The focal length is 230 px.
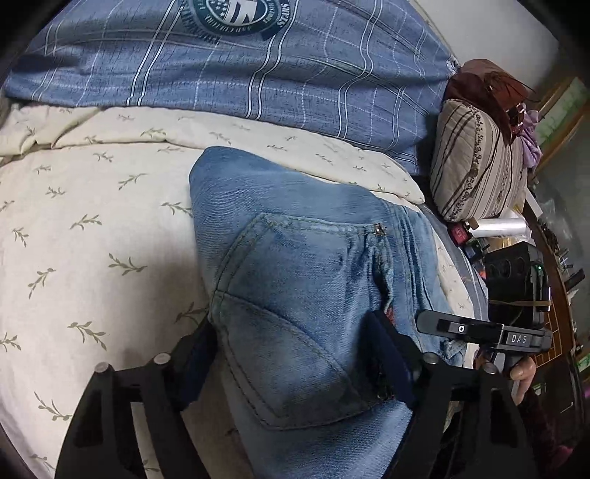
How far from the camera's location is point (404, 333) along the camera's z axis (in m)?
0.12

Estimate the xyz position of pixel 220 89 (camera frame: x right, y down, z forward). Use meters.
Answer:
(-0.092, -0.207, 0.220)

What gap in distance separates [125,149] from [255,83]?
192 millimetres

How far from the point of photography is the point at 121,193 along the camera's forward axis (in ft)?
0.42

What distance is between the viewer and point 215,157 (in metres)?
0.13

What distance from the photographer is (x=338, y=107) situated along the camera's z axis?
1.036 feet

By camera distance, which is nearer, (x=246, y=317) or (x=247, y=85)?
(x=246, y=317)

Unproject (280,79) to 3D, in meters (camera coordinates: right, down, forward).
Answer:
(-0.018, -0.245, 0.249)

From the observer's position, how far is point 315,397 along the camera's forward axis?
0.08 m

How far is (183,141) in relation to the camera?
17.9 cm

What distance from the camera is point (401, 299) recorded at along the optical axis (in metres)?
0.13

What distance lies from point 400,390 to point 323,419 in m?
0.03

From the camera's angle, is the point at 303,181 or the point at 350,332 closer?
the point at 350,332

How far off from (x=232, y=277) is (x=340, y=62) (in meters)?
0.35

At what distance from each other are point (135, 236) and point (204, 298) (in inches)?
2.43

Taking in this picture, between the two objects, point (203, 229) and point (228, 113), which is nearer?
point (203, 229)

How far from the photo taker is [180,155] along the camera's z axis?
0.17 meters

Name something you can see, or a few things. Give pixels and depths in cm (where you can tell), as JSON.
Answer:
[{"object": "black box", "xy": [516, 284]}, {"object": "cream leaf-print bedcover", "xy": [92, 236]}, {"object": "striped pillow", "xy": [476, 158], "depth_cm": 34.2}, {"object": "folded light-blue jeans", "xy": [295, 273], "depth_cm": 10.1}, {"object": "blue plaid duvet", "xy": [240, 74], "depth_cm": 21.8}]
